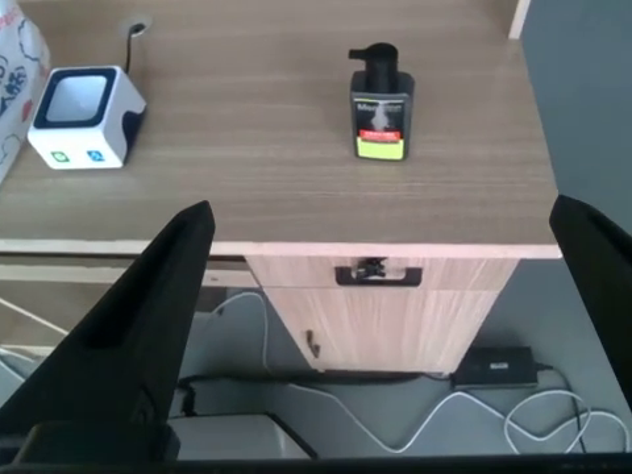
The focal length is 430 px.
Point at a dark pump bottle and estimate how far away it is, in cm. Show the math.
Location: (381, 86)
Edges: (350, 103), (411, 101)
Apparent size = sqrt((411 - 350)**2 + (103 - 101)**2) = 61 px
Real size ~ 6.0 cm
Depth = focal length * real size / apparent size = 430 * 6.0 / 61 = 42.3 cm
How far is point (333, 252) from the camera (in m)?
0.464
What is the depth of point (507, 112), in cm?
53.7
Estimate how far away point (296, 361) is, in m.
1.102
